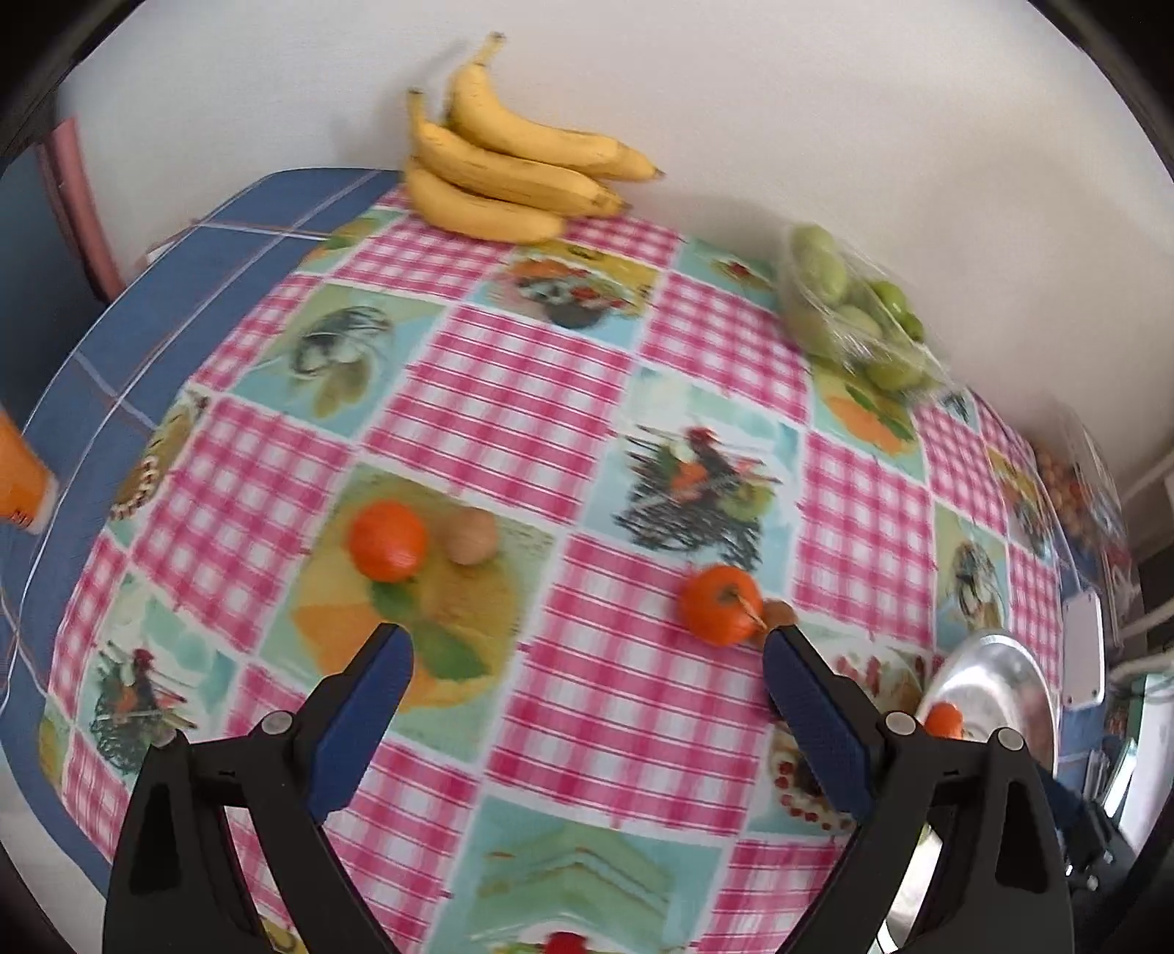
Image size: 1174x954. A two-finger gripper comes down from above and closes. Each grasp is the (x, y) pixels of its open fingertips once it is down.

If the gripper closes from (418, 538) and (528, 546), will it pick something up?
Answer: No

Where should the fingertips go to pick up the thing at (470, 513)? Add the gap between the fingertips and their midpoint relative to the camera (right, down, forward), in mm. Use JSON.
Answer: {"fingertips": [[446, 501], [502, 586]], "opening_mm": 51, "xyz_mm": [-52, 18, 204]}

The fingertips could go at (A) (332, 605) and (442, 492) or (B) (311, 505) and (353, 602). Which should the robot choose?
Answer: A

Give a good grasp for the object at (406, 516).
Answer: [[391, 492], [394, 617]]

